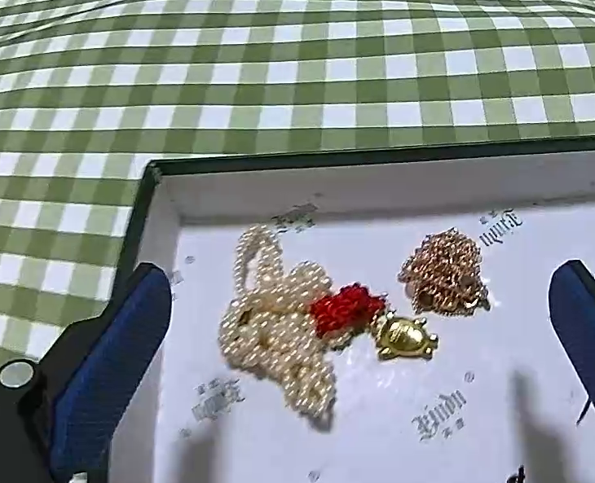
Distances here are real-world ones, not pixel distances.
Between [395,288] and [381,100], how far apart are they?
9.2 cm

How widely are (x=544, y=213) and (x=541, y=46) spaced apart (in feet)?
0.299

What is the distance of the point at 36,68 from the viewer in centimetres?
25.9

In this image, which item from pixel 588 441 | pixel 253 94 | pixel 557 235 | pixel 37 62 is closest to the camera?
pixel 588 441

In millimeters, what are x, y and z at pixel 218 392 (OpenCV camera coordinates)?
(-27, 52, 165)

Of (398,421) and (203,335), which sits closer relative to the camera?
(398,421)

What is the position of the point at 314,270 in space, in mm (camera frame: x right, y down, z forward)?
(5, 10, 170)

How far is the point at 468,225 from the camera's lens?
180 mm

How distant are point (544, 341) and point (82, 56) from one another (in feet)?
0.882

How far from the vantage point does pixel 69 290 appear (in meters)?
0.192

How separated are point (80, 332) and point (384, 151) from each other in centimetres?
11.2

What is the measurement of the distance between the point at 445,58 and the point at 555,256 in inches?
4.31

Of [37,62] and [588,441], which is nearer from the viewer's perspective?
[588,441]

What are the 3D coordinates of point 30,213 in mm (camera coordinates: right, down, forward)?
(-125, -7, 212)

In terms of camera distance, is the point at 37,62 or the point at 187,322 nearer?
the point at 187,322

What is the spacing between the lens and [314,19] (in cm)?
24.9

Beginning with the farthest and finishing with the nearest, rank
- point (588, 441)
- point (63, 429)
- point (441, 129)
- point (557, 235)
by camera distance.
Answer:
point (441, 129), point (557, 235), point (588, 441), point (63, 429)

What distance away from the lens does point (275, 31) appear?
24.8 cm

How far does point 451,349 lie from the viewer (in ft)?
0.526

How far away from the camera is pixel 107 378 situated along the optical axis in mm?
92

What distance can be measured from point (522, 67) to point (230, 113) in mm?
139

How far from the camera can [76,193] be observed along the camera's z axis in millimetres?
214

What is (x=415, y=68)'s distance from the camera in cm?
22.1
